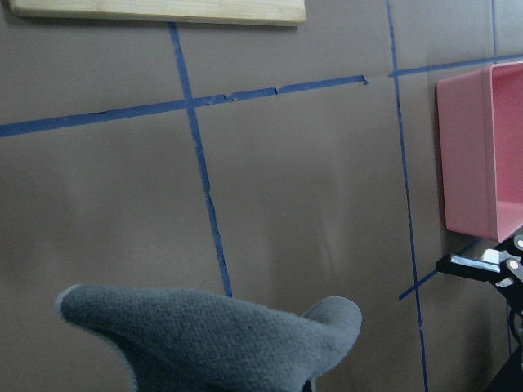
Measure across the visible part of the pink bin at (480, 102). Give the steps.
Real size ≈ 30.3 cm
Opposite edges: (479, 70), (479, 236)
Apparent size = 236 - 70 = 166 px
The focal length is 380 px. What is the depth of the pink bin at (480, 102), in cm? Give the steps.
Depth = focal length × real size / apparent size = 380 × 30.3 / 166 = 69.4 cm
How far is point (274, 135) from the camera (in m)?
0.494
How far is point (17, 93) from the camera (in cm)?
32.2
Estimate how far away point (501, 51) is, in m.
0.891
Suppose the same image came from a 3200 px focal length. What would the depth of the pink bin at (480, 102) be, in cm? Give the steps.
Depth = focal length × real size / apparent size = 3200 × 30.3 / 166 = 584.1 cm
